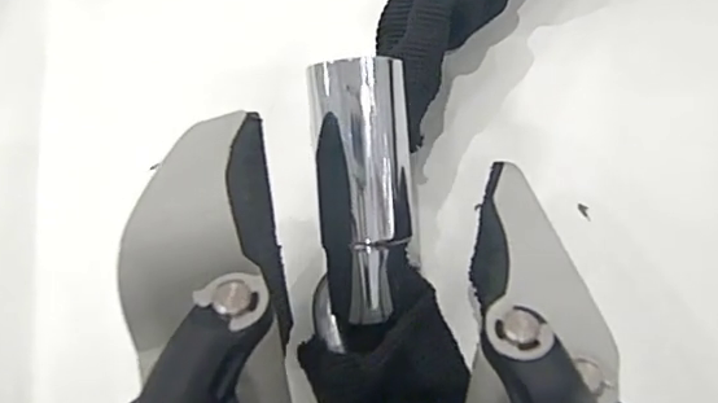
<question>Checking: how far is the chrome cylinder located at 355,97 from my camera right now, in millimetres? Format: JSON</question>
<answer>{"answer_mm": 112}</answer>
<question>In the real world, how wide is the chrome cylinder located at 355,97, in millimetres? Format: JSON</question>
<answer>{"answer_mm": 16}</answer>
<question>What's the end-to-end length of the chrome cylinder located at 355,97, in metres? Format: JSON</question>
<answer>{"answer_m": 0.05}</answer>
